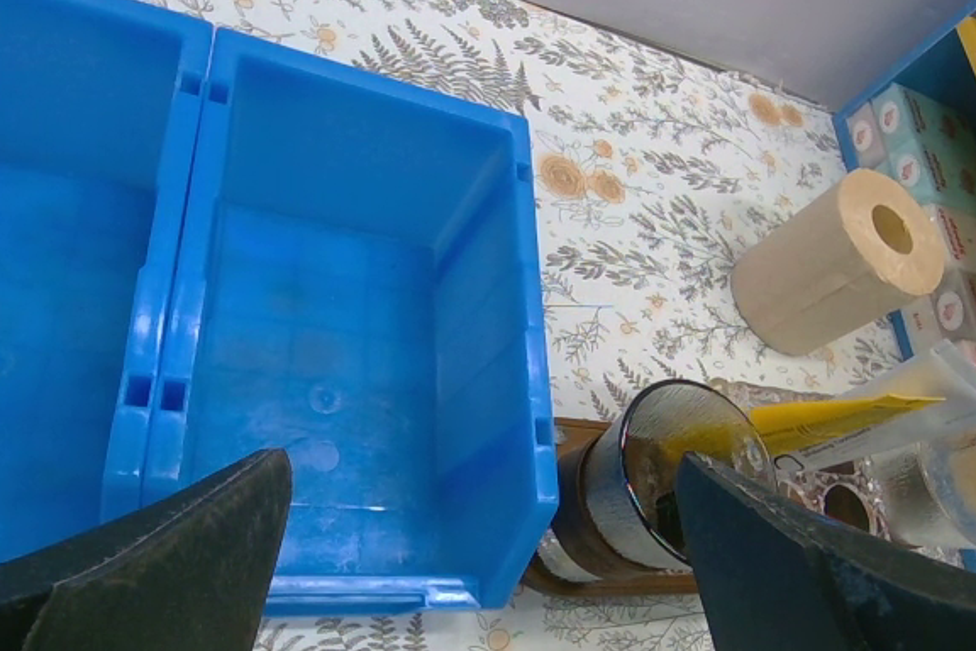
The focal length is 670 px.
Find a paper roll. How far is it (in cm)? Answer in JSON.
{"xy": [859, 255], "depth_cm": 44.0}
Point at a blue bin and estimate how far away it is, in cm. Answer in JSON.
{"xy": [358, 322], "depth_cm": 38.3}
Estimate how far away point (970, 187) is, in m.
0.626
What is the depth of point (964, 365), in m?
0.285
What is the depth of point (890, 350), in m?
0.598
